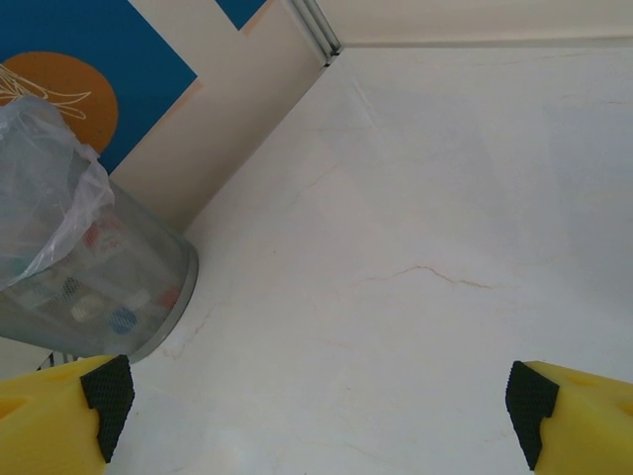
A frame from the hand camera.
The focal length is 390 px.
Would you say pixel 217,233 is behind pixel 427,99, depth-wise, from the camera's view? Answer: yep
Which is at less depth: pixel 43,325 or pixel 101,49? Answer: pixel 43,325
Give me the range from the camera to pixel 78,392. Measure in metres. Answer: 0.075 m
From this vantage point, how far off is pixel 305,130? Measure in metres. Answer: 0.620 m
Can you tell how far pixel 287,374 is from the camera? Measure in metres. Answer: 0.384 m
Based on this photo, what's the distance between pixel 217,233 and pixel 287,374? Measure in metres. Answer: 0.283 m
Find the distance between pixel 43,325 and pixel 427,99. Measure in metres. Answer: 0.536 m
